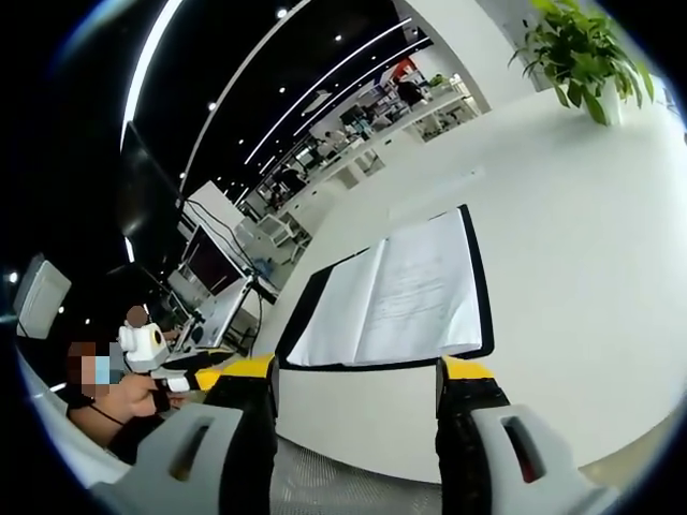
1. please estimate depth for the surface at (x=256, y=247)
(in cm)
About 378.0 cm from the camera.
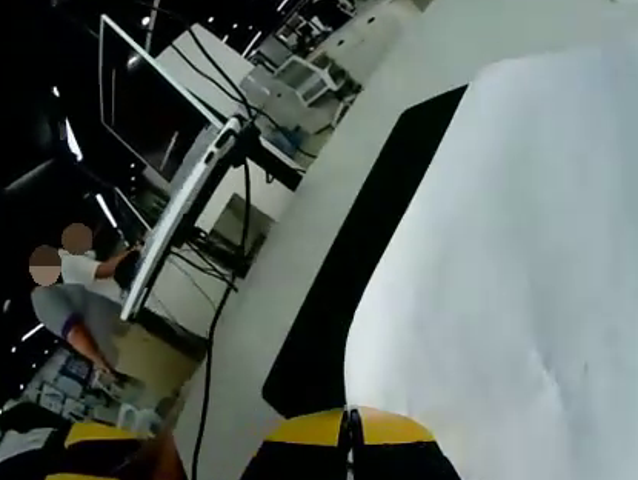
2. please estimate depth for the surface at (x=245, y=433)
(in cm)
About 21.5 cm from the camera.
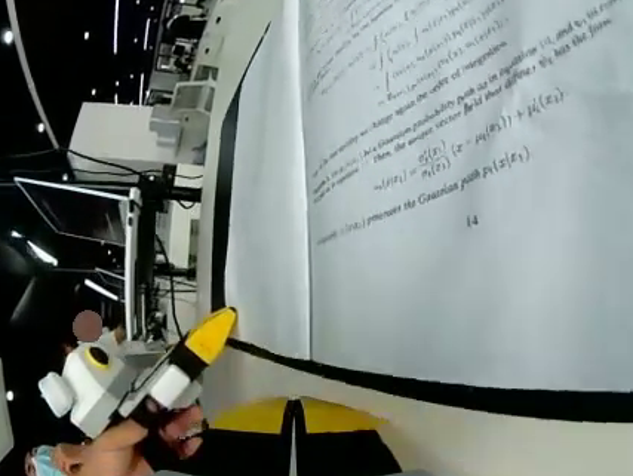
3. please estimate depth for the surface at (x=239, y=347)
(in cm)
About 24.6 cm from the camera.
